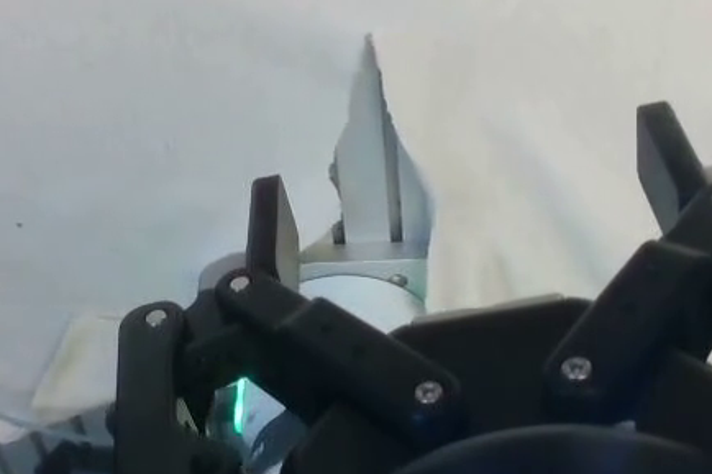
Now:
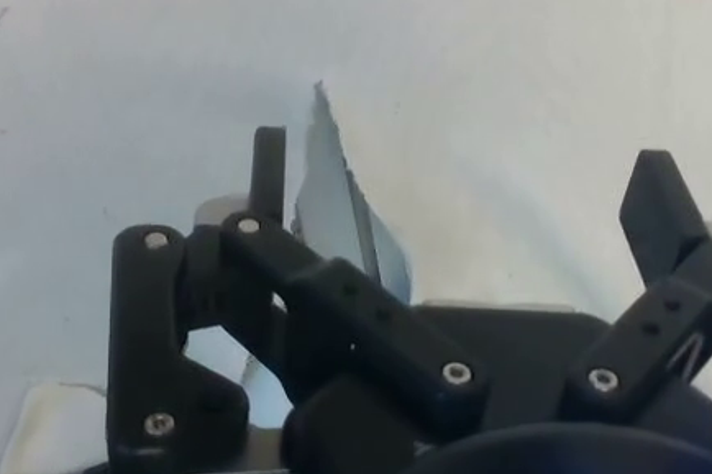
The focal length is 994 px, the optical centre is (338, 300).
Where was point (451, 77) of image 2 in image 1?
[483, 37]
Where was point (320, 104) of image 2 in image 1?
[368, 53]
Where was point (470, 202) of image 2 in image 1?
[488, 155]
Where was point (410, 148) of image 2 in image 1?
[441, 100]
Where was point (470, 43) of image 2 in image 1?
[501, 6]
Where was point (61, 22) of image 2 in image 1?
out of view
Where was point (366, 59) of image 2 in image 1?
[411, 15]
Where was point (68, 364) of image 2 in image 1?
[111, 297]
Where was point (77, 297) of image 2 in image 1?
[129, 229]
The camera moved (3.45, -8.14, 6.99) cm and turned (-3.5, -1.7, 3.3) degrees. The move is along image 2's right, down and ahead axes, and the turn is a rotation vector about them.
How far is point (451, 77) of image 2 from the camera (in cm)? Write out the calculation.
Match in image 1: (483, 37)
Lens distortion: small
Corrected for the turn = (483, 37) rotated by (3.5, 1.7, -3.3) degrees = (499, -40)
Parallax in y = -40 − 77 = -117 px
Pixels from centre = -40 − 300 = -340 px
Depth = (focal length × move down − pixels from centre × move ahead) / parallax = (994 × (-8.14) − (-340) × 6.99) / (-117) = (-8091.16 − (-2376.6)) / (-117) = -5714.56 / (-117) = 48.8 cm
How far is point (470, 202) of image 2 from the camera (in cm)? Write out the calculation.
Match in image 1: (488, 155)
Lens distortion: small
Corrected for the turn = (488, 155) rotated by (3.5, 1.7, -3.3) degrees = (510, 82)
Parallax in y = 82 − 202 = -120 px
Pixels from centre = 82 − 300 = -218 px
Depth = (focal length × move down − pixels from centre × move ahead) / parallax = (994 × (-8.14) − (-218) × 6.99) / (-120) = (-8091.16 − (-1523.82)) / (-120) = -6567.34 / (-120) = 54.7 cm
